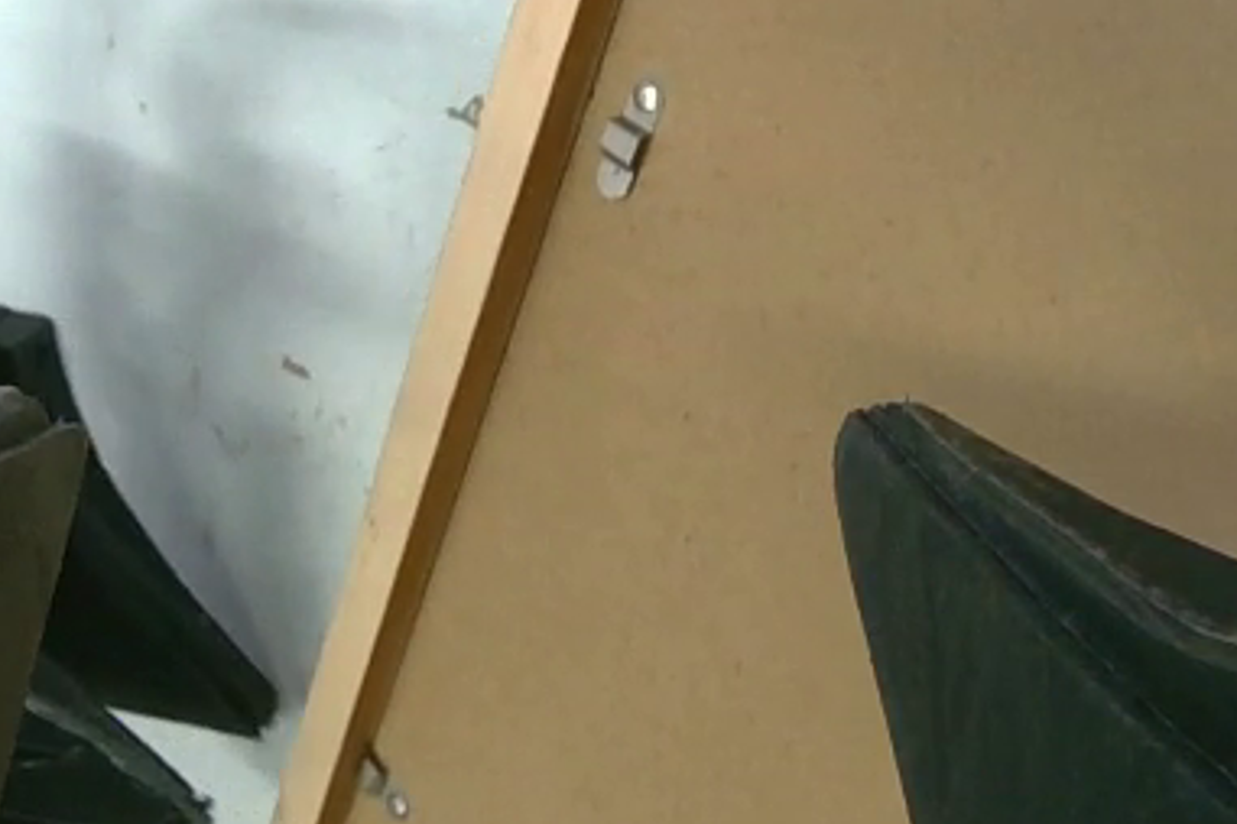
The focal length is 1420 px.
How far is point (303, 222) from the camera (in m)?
0.345
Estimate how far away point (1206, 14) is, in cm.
17.7
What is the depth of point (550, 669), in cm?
27.8
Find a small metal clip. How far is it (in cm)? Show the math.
Pixel: (624, 137)
Endpoints: (604, 196), (649, 81)
Size in pixels = sqrt((649 - 604)^2 + (196 - 81)^2) = 123 px
Real size: about 2.2 cm
Depth = focal length * real size / size in pixels = 1420 * 2.2 / 123 = 25.4 cm
